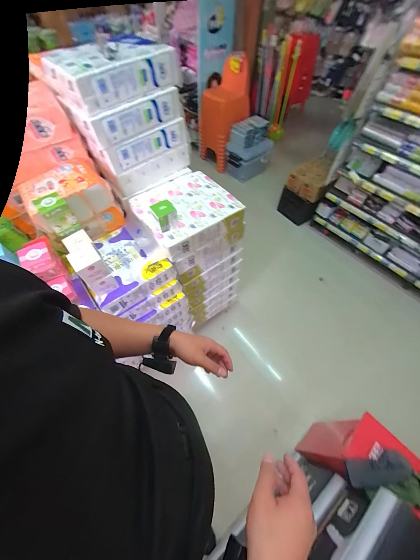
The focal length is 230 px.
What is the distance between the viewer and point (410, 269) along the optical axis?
161.2 centimetres

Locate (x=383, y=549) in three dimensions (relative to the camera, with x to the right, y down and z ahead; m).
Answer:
(0.394, 0.610, 0.516)

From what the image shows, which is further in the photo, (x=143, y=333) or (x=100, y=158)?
(x=100, y=158)

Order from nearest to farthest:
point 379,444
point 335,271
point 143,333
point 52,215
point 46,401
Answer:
1. point 46,401
2. point 143,333
3. point 52,215
4. point 379,444
5. point 335,271

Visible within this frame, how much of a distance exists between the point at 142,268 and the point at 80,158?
440 millimetres

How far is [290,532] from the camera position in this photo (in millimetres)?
280

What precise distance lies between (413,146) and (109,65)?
1.54 metres

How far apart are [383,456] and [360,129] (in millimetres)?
1709

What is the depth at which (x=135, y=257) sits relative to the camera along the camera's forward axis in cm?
82.2

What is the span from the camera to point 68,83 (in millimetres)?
616

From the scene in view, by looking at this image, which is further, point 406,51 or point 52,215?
point 406,51

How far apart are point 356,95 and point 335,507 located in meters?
2.51

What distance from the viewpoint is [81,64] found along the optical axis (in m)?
0.63

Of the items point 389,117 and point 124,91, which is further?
point 389,117

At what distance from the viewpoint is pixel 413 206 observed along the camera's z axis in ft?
4.54

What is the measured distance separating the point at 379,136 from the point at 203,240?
1374mm

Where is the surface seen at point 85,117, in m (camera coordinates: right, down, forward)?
(-0.365, -0.475, 0.666)

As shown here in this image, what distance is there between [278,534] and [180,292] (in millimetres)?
733

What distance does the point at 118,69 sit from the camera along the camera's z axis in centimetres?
61.8

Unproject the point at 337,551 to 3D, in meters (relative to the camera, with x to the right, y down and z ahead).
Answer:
(0.350, 0.743, 0.623)

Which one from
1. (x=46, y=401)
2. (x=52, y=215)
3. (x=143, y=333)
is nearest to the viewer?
(x=46, y=401)

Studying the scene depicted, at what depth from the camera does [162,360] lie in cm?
50.0

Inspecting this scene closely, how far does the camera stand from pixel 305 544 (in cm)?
27.1
